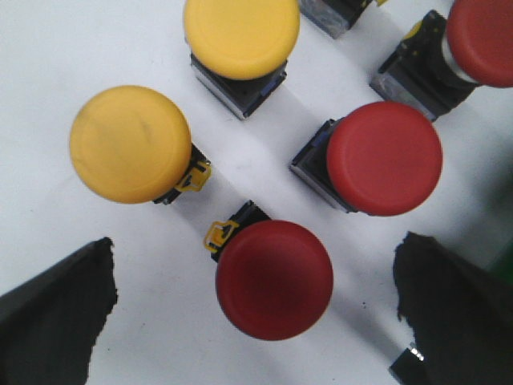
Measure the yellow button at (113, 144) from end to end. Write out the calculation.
Physical size ≈ 3.8 cm
Opposite edges: (70, 144), (191, 144)
Apparent size = 191 - 70 = 121 px
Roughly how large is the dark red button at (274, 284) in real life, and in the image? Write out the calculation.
Physical size ≈ 3.7 cm
Opposite edges: (274, 220), (274, 339)
Apparent size = 339 - 220 = 119 px
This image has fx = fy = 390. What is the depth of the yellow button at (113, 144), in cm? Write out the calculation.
Distance from the camera = focal length · physical size / apparent size = 390 · 3.8 / 121 = 12.2 cm
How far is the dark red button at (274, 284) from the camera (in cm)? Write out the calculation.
Distance from the camera = focal length · physical size / apparent size = 390 · 3.7 / 119 = 12.1 cm
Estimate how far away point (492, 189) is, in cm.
20.7
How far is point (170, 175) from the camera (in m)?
0.126
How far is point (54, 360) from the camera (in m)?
0.073
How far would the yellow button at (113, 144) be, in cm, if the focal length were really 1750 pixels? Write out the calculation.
Distance from the camera = focal length · physical size / apparent size = 1750 · 3.8 / 121 = 55.0 cm
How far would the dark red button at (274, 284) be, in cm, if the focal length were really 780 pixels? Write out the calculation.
Distance from the camera = focal length · physical size / apparent size = 780 · 3.7 / 119 = 24.3 cm
